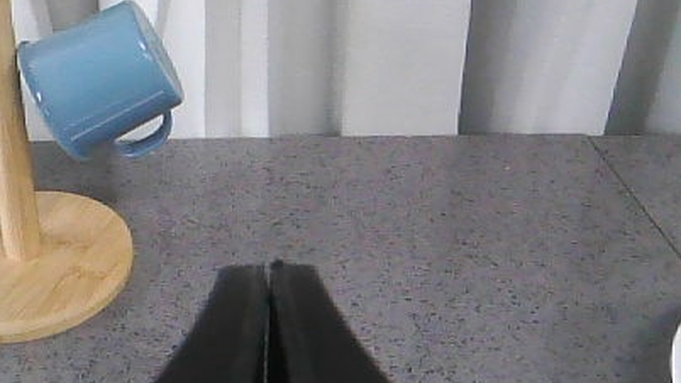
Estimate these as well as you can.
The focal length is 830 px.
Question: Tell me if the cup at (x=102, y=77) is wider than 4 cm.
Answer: Yep

